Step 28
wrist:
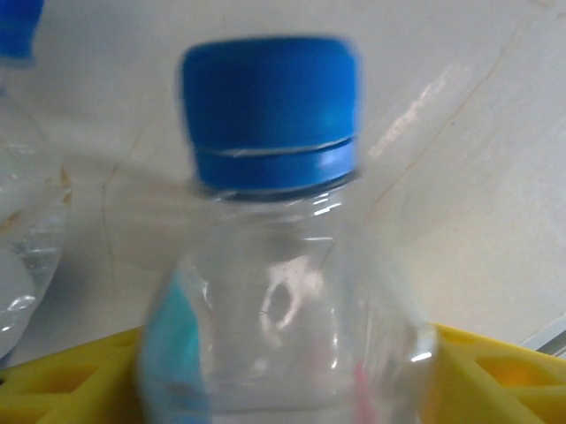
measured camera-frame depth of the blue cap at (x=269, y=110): 75 millimetres.
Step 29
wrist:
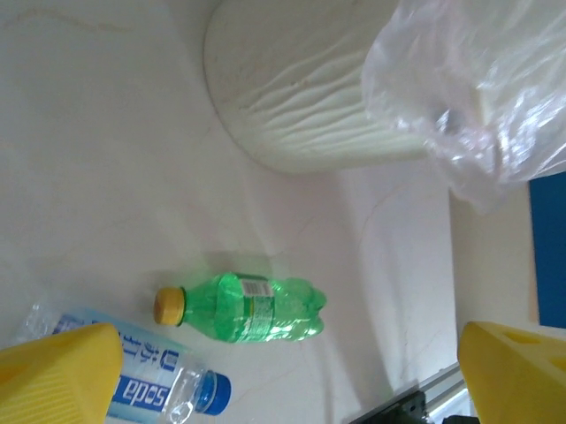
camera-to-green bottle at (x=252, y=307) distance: 293 millimetres.
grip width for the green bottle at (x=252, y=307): 57 millimetres.
